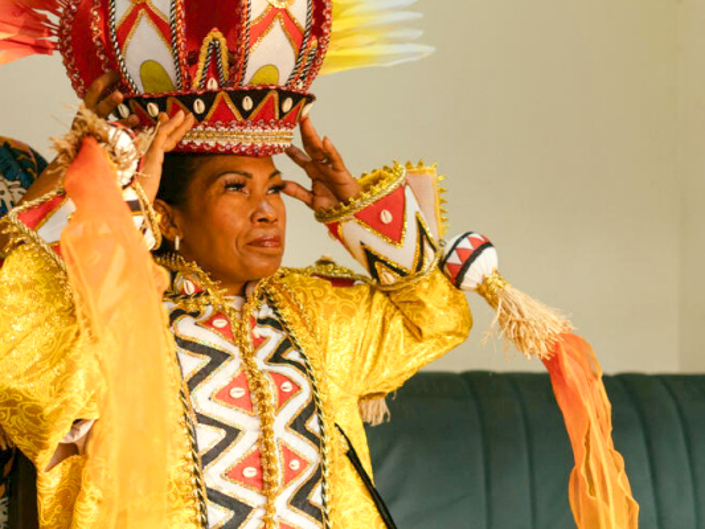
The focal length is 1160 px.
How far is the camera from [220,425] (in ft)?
5.07

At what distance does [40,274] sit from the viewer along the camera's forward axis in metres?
1.37

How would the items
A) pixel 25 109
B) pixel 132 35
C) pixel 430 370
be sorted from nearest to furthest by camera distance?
pixel 132 35 → pixel 25 109 → pixel 430 370

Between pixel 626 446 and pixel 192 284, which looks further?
pixel 626 446

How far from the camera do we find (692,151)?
14.2 feet

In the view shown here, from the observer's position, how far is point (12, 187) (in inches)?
72.4

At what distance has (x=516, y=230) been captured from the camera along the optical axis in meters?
3.87

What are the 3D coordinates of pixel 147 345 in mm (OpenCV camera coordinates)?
(-231, 92, 1296)

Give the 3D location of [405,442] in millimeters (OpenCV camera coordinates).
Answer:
(138, 471, 3129)

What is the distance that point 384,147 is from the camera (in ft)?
11.5

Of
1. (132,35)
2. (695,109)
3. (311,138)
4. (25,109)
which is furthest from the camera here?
(695,109)

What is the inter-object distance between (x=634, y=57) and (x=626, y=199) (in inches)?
19.9

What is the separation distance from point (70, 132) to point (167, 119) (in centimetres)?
15

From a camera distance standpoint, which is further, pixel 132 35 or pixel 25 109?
pixel 25 109

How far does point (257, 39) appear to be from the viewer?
151 centimetres

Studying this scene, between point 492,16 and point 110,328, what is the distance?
2.74 metres

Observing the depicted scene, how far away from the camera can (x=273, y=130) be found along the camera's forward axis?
1577mm

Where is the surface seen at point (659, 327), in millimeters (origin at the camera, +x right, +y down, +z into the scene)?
(1105, 224, 4342)

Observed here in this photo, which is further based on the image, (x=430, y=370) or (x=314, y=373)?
(x=430, y=370)

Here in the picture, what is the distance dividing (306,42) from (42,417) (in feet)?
2.02

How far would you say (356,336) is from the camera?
1.75 m

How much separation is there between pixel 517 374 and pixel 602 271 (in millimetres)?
858

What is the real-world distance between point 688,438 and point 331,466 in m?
2.18
